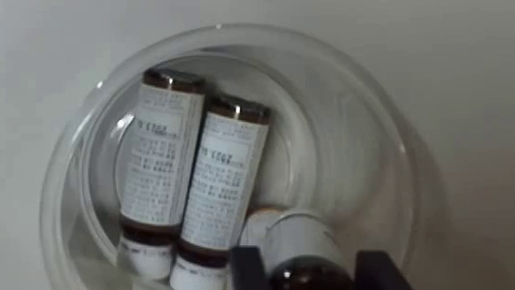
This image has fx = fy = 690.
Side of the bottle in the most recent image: left.
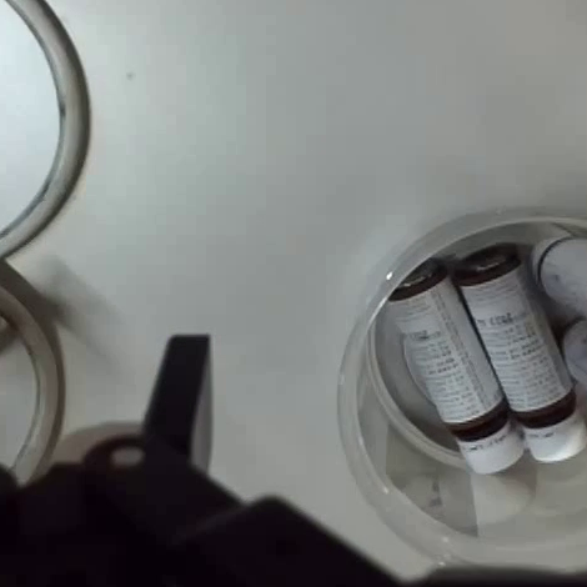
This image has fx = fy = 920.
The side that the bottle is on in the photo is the right.
